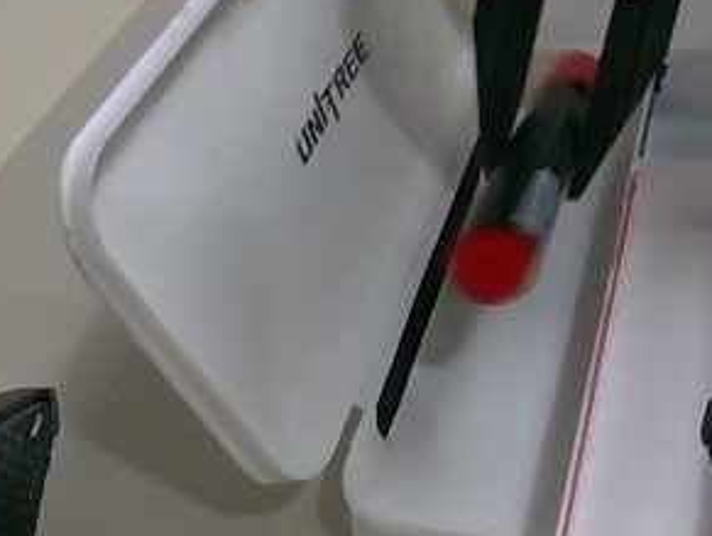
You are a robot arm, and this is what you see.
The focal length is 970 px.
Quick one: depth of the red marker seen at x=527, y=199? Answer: Roughly 23.1cm
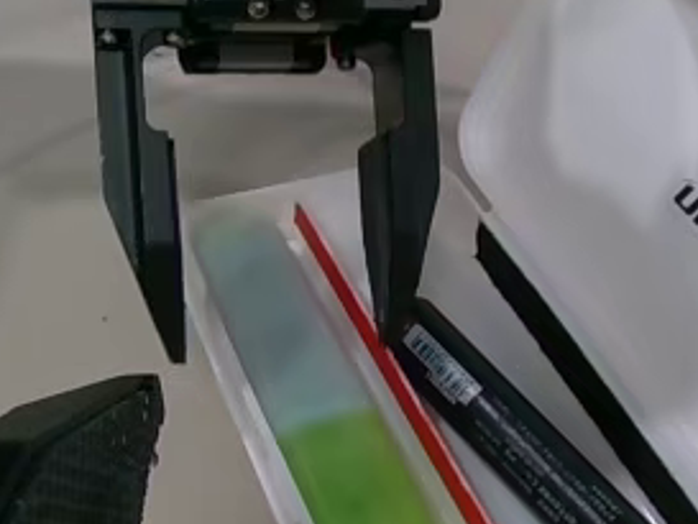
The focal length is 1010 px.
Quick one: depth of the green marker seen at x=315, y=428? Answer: Roughly 23.8cm
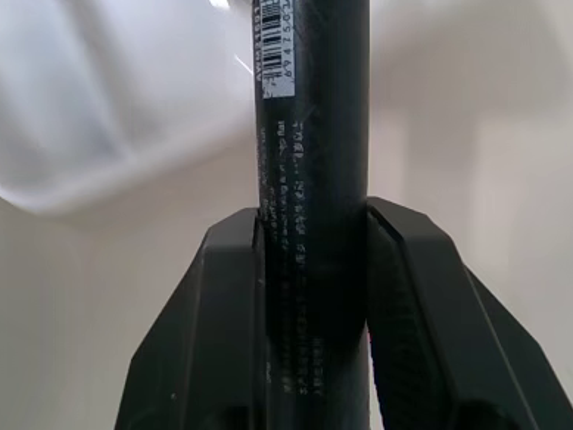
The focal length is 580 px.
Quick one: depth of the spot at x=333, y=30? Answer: Roughly 8.4cm
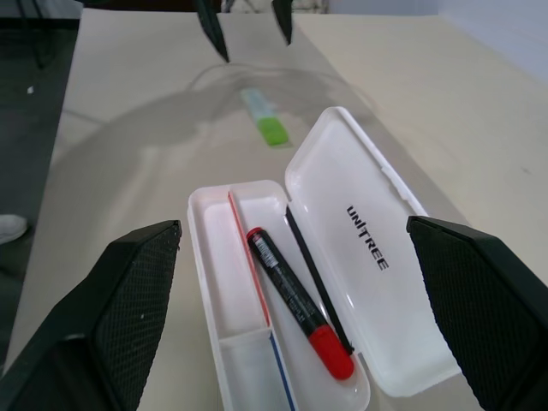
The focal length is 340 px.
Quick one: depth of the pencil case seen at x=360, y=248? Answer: Roughly 22.6cm
